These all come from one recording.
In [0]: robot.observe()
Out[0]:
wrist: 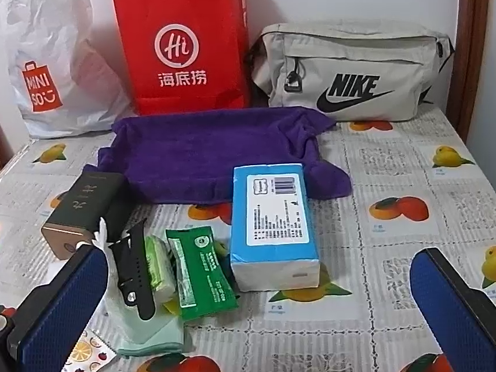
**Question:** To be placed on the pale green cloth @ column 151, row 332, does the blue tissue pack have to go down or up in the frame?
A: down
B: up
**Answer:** A

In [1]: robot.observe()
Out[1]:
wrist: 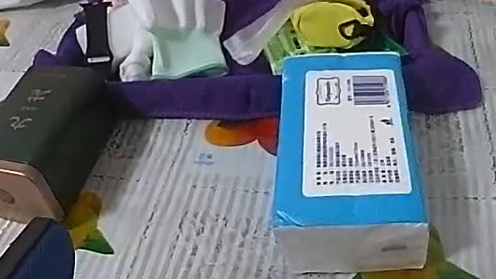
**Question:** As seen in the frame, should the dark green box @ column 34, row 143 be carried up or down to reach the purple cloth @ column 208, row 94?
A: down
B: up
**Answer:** B

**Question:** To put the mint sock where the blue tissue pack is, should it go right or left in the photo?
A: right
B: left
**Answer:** A

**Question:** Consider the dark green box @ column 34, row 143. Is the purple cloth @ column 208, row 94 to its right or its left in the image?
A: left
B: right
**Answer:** B

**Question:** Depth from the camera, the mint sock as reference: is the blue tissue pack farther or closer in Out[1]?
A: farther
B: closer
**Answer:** B

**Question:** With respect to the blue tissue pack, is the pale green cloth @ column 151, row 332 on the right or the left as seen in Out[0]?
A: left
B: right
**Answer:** A

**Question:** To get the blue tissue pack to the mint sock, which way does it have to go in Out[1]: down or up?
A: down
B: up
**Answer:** B

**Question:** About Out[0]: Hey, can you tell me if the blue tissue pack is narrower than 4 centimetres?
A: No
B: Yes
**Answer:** A

